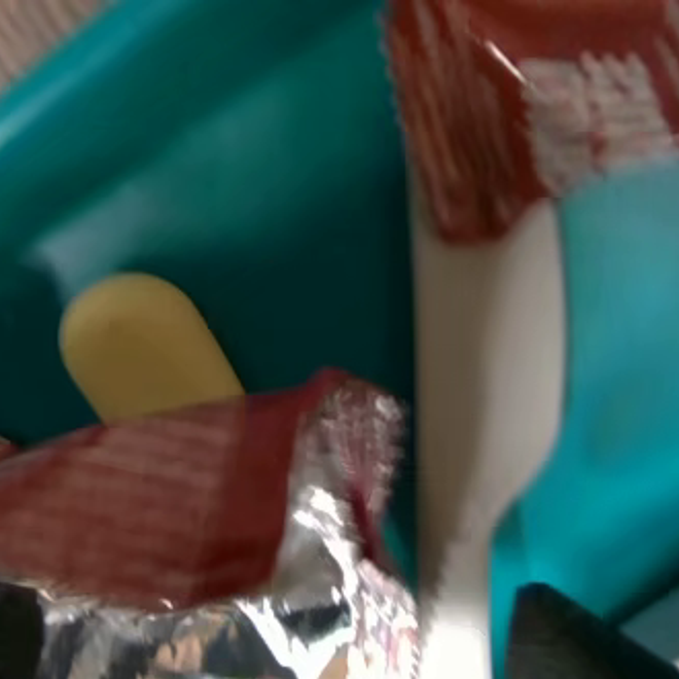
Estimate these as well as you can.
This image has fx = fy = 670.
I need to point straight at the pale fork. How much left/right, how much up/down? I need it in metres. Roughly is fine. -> 0.03 m right and 0.03 m up
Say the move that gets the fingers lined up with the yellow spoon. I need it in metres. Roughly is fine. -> 0.02 m left and 0.03 m up
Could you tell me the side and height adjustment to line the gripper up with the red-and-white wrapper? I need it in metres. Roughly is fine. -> 0.03 m left and 0.01 m up
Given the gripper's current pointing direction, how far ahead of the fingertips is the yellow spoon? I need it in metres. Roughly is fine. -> 0.02 m
